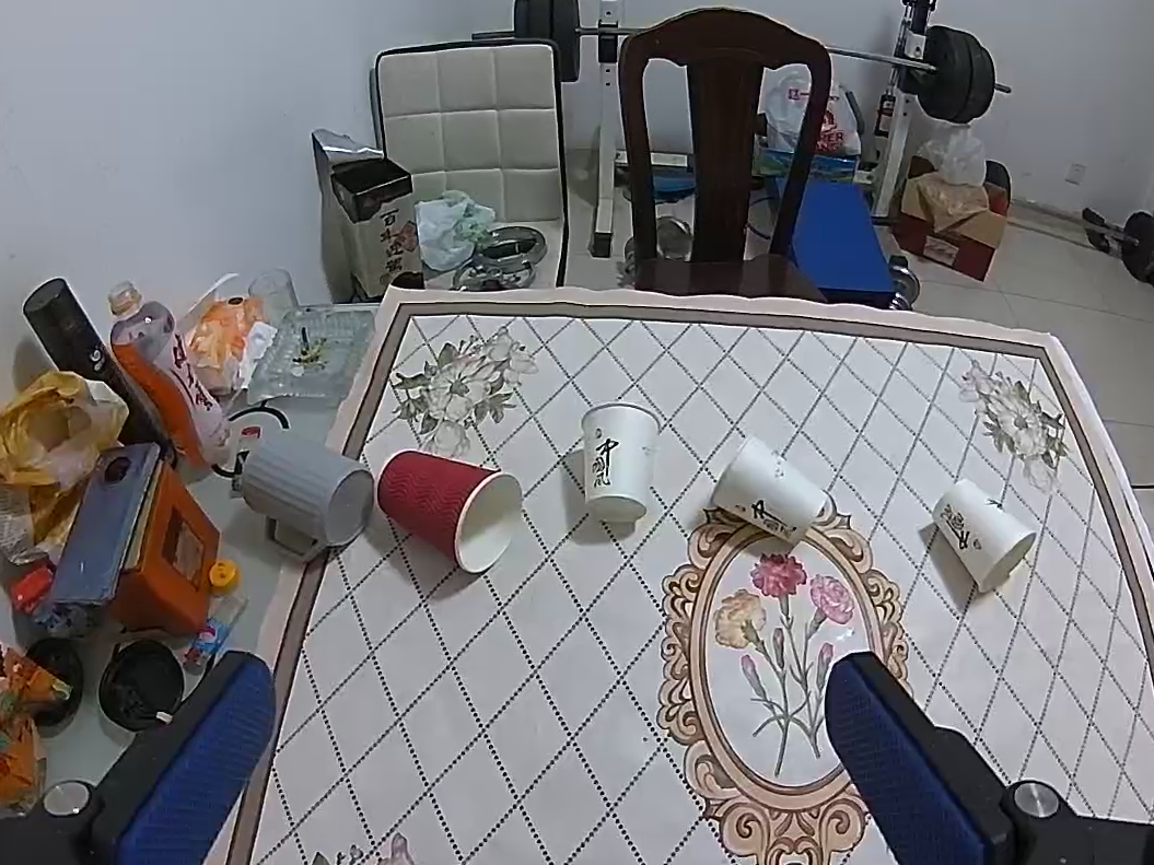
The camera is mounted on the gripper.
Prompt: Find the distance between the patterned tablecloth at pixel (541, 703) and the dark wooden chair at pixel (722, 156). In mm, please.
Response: 1109 millimetres

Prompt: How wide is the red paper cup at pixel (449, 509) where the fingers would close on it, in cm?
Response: 7.4 centimetres

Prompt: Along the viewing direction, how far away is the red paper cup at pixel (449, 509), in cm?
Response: 51.9 centimetres

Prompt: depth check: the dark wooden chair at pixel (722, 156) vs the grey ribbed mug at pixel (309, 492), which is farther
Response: the dark wooden chair

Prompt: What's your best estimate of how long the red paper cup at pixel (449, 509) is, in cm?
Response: 12.7 centimetres

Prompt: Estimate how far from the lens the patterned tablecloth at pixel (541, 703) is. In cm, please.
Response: 49.3 centimetres

